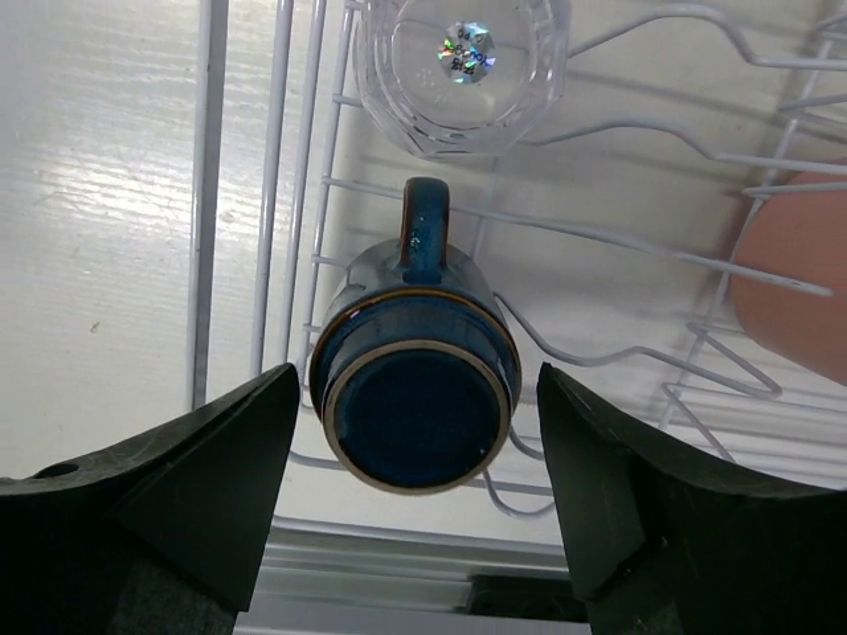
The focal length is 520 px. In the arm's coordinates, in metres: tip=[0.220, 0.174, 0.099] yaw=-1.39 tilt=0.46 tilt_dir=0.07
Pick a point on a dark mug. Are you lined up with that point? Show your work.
Dark mug: at (416, 367)
Spot straight below the gripper: (415, 379)
Gap right in the picture ≈ 0.001 m
Gap up in the picture ≈ 0.011 m
Picture right, in the arm's axes = (cos(yaw), sin(yaw)) = (cos(-1.39), sin(-1.39)) = (0.180, -0.984)
Picture up, in the arm's axes = (-sin(yaw), cos(yaw)) = (0.984, 0.180)
Move = gap right * picture right + gap up * picture up = 0.001 * (0.180, -0.984) + 0.011 * (0.984, 0.180) = (0.011, 0.001) m
Target = tip + move = (0.220, 0.174) + (0.011, 0.001) = (0.231, 0.175) m
Distance to move = sqrt(0.011^2 + 0.001^2) = 0.011 m
Lined up (within 0.02 m)? 0.011 < 0.02, so yes
